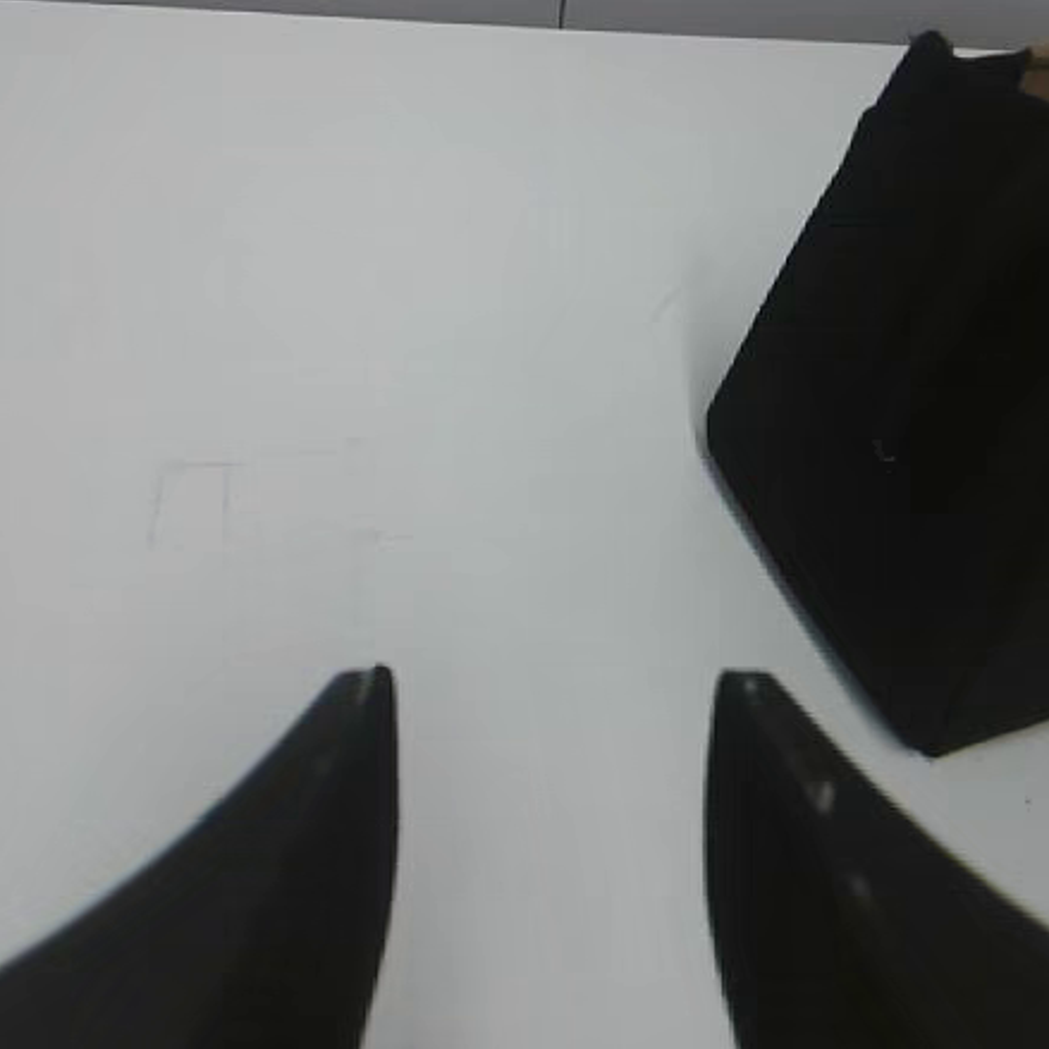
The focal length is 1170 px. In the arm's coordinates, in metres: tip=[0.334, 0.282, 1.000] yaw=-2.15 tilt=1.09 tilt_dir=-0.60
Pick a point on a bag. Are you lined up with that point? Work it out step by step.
Bag: pixel (1004, 381)
Going straight down, the gripper lands: below the image
Offset right in the image ≈ 0.121 m
Offset up in the image ≈ 0.157 m
Image right, in the arm's axes = (cos(yaw), sin(yaw)) = (cos(-2.15), sin(-2.15)) = (-0.547, -0.837)
Image up, in the arm's axes = (-sin(yaw), cos(yaw)) = (0.837, -0.547)
Move = offset right × image right + offset up × image up = 0.121 × (-0.547, -0.837) + 0.157 × (0.837, -0.547) = (0.065, -0.187) m
Target = tip + move = (0.334, 0.282) + (0.065, -0.187) = (0.399, 0.095) m
Distance to move = √(0.065² + (-0.187)²) = 0.198 m
Lined up (within 0.02 m)? 0.198 ≥ 0.02, so no
